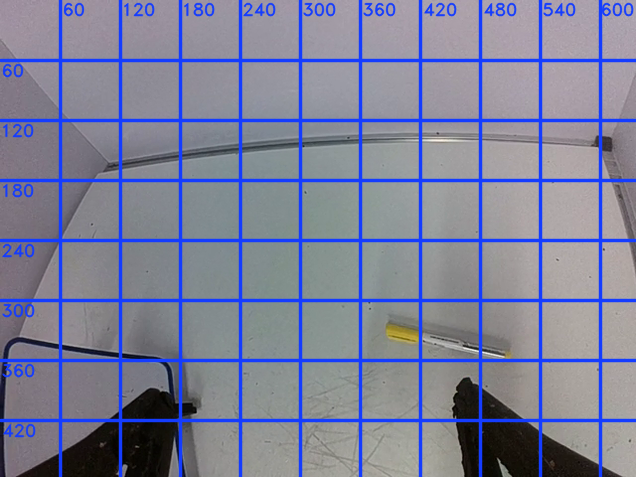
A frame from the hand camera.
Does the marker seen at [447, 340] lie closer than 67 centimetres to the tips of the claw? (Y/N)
Y
